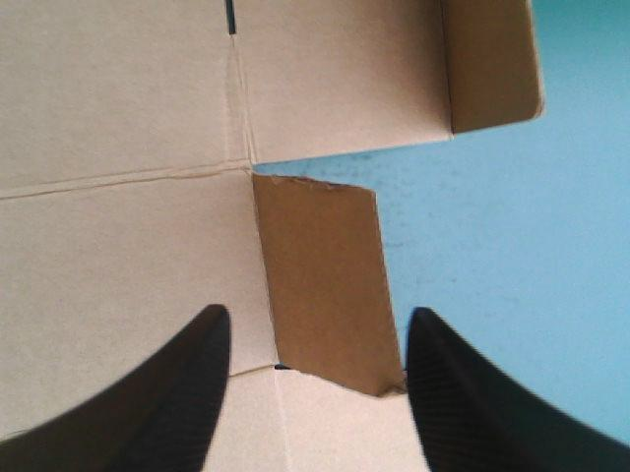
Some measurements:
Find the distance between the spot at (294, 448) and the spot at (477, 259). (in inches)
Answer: Roughly 6.0 inches.
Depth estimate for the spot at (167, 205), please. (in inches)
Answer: Close to 9.0 inches.
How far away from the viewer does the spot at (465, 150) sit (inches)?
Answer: Somewhere near 11.4 inches.
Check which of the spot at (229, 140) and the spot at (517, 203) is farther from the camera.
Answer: That's the spot at (517, 203).
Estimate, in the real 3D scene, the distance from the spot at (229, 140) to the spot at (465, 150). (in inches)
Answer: 5.5 inches
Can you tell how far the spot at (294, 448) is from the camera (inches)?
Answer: About 10.2 inches.
